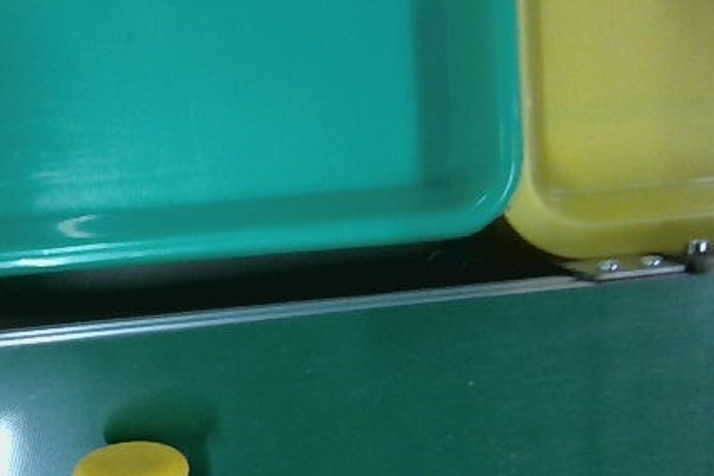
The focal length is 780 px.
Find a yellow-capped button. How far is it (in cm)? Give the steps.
Location: (126, 475)
Endpoints: (72, 473), (188, 473)
Size in pixels = 188 - 72 = 116 px
True size ≈ 3.9 cm
Depth = focal length * true size / size in pixels = 780 * 3.9 / 116 = 26.2 cm
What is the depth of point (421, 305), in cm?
26.7
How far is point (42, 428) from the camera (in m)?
0.28
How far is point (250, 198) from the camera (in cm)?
32.2
